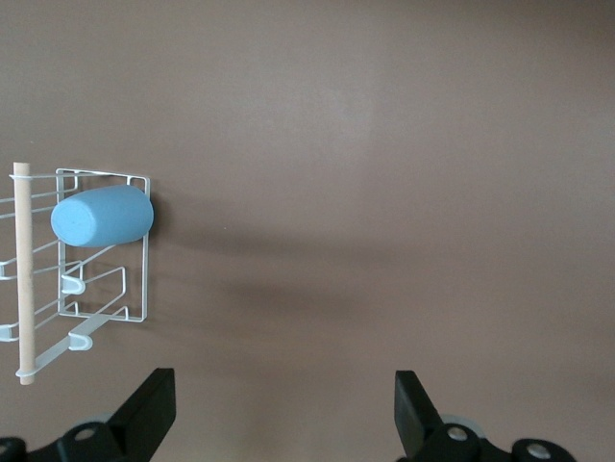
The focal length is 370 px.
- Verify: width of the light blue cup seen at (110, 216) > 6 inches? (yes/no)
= no
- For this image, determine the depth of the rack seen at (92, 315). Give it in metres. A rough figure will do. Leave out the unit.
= 0.55
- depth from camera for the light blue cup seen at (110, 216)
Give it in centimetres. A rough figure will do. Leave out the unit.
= 45
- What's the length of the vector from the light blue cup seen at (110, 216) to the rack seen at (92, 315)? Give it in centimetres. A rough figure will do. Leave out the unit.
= 19
